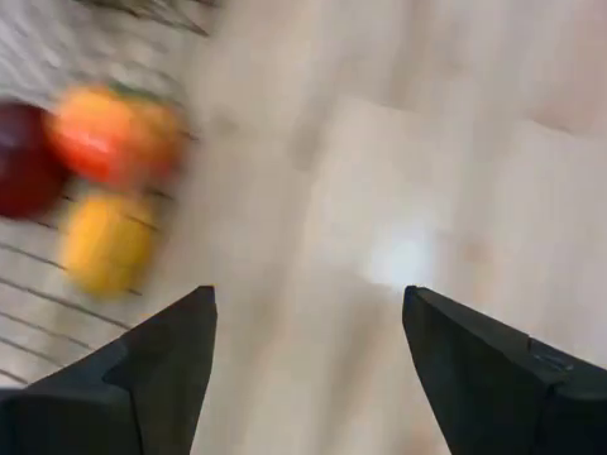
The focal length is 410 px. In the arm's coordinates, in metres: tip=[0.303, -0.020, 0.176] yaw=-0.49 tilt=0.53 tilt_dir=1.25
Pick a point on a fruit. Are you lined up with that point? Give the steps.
Fruit: at (15, 171)
Where the gripper would land: (315, 302)
Error right in the picture ≈ -0.190 m
Error up in the picture ≈ 0.084 m
Picture right, in the arm's axes = (cos(yaw), sin(yaw)) = (cos(-0.49), sin(-0.49)) = (0.882, -0.471)
Picture up, in the arm's axes = (-sin(yaw), cos(yaw)) = (0.471, 0.882)
Move = error right × picture right + error up × picture up = -0.190 × (0.882, -0.471) + 0.084 × (0.471, 0.882) = (-0.128, 0.164) m
New position = tip + move = (0.303, -0.020) + (-0.128, 0.164) = (0.175, 0.144) m
Length of the move = √((-0.128)² + 0.164²) = 0.208 m
Lined up (within 0.02 m)? 0.208 ≥ 0.02, so no
